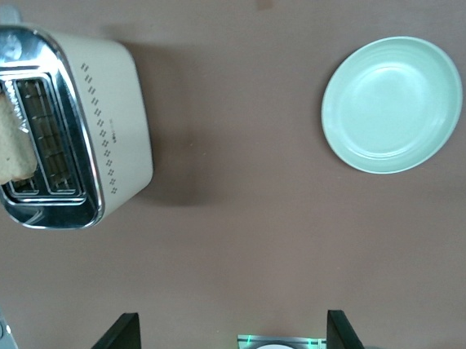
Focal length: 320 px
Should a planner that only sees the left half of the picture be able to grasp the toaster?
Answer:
Yes
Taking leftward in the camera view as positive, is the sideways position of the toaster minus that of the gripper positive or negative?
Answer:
Positive
